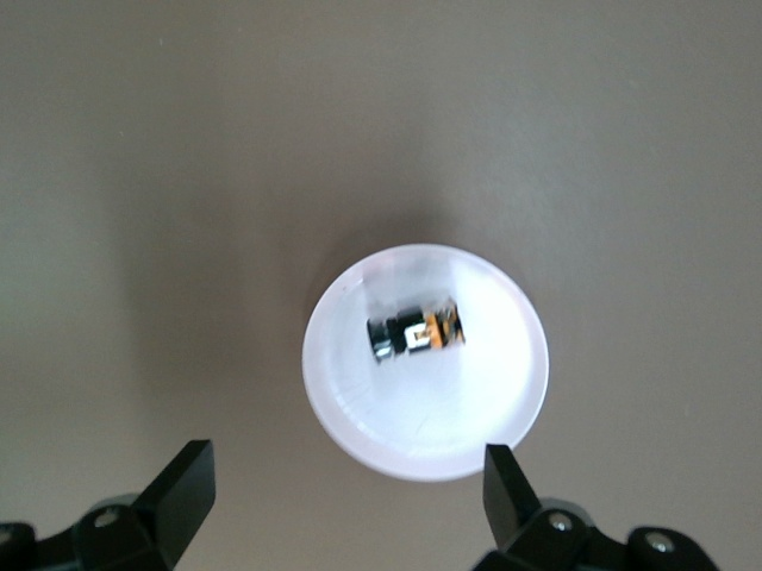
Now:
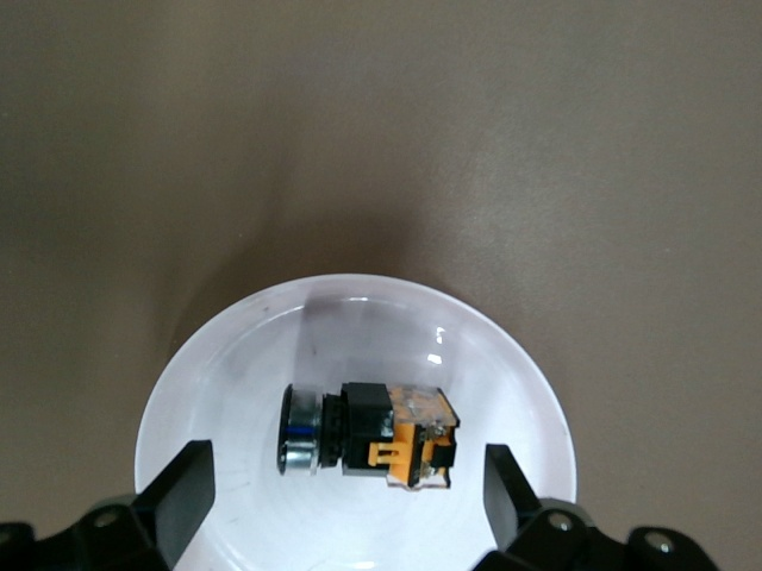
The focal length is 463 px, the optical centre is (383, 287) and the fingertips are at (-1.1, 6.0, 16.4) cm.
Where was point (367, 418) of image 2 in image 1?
[411, 322]
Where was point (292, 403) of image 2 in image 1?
[371, 328]
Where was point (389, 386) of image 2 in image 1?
[422, 304]
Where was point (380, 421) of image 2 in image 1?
[418, 321]
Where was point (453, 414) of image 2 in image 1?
[454, 304]
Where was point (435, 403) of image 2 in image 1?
[445, 303]
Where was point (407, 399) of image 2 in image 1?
[431, 306]
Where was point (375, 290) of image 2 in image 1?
[395, 257]
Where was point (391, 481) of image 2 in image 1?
[434, 348]
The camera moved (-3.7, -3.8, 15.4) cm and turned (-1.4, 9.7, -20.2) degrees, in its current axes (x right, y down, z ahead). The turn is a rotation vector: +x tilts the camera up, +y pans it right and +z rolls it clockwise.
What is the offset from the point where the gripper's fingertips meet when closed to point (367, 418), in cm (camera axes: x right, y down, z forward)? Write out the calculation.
Match in image 1: (411, 322)
Lens distortion: small
Corrected for the turn = (411, 322) rotated by (1.4, -9.7, 20.2) degrees = (322, 305)
Disparity in y = 305 - 418 = -113 px
Pixels from centre = 305 - 287 = 18 px
Depth = (focal length * move down - pixels from centre * move ahead) / disparity = (463 * (-3.8) - 18 * 15.4) / (-113) = (-1759.4 - 277.2) / (-113) = -2036.6 / (-113) = 18.0 cm
Right of the camera = (x - centre x) * depth / focal length = (367 - 383) * 18.0 / 463 = -0.6 cm
Down from the camera = (y - centre y) * depth / focal length = (418 - 287) * 18.0 / 463 = 5.1 cm
Offset = (right, down, depth) - fingertips = (-0.6, 5.1, 18.0) - (-1.1, 6.0, 16.4) = (0.5, -0.9, 1.6) cm
Between the fingers? no
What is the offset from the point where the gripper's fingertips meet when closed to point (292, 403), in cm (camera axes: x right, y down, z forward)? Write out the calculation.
Match in image 1: (371, 328)
Lens distortion: small
Corrected for the turn = (371, 328) rotated by (1.4, -9.7, 20.2) degrees = (281, 297)
Disparity in y = 297 - 403 = -106 px
Pixels from centre = 297 - 287 = 10 px
Depth = (focal length * move down - pixels from centre * move ahead) / disparity = (463 * (-3.8) - 10 * 15.4) / (-106) = (-1759.4 - 154) / (-106) = -1913.4 / (-106) = 18.1 cm
Right of the camera = (x - centre x) * depth / focal length = (292 - 383) * 18.1 / 463 = -3.6 cm
Down from the camera = (y - centre y) * depth / focal length = (403 - 287) * 18.1 / 463 = 4.5 cm
Offset = (right, down, depth) - fingertips = (-3.6, 4.5, 18.1) - (-1.1, 6.0, 16.4) = (-2.5, -1.5, 1.7) cm
Between the fingers? no
